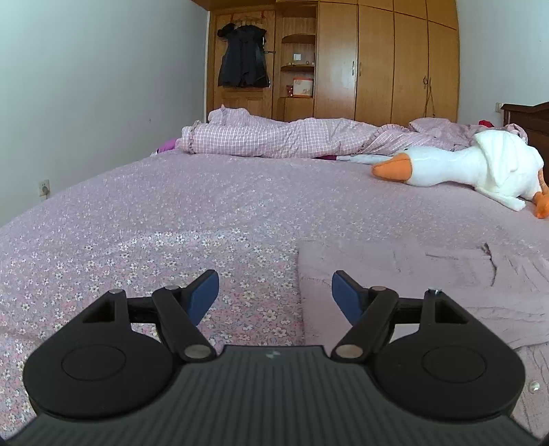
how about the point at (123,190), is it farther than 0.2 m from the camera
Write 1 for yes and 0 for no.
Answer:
1
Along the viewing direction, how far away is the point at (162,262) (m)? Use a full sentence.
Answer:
Measured from the camera, the point at (162,262) is 0.295 m away.
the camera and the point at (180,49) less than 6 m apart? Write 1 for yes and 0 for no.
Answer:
1
